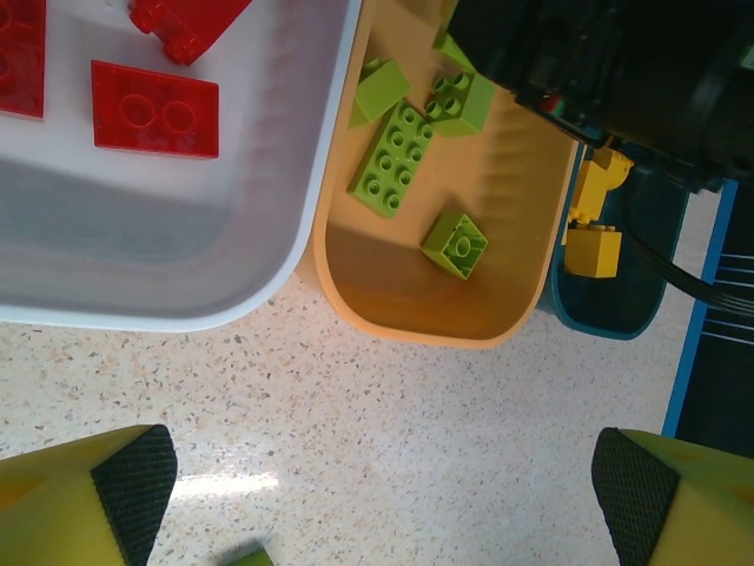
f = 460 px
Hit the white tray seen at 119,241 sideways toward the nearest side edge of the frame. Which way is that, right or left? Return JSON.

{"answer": "left"}

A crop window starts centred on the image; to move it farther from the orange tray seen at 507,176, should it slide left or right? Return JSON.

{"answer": "left"}

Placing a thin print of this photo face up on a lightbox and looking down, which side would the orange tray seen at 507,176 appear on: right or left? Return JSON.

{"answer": "right"}

